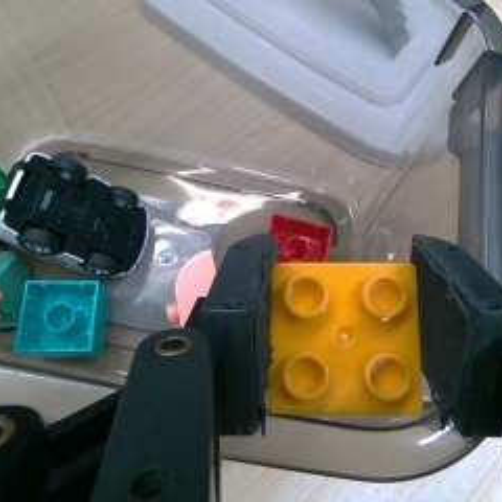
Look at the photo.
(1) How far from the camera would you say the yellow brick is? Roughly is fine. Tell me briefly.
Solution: 4 in.
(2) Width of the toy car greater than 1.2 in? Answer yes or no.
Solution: Yes
